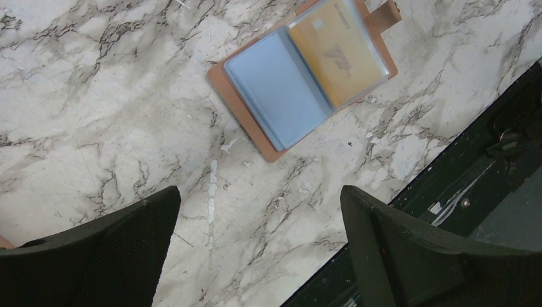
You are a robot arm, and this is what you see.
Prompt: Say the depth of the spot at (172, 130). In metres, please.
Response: Along the camera's viewing axis, the spot at (172, 130) is 0.25 m out.

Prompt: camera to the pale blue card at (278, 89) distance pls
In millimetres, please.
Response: Relative to the camera, the pale blue card at (278, 89) sits at a depth of 254 mm.

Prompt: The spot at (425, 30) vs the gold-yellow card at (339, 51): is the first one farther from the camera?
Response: Yes.

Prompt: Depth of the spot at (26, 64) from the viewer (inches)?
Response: The spot at (26, 64) has a depth from the camera of 8 in.

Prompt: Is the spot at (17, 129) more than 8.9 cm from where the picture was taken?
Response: Yes.

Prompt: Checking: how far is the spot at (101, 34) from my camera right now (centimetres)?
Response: From the viewpoint of this photo, the spot at (101, 34) is 22 cm away.

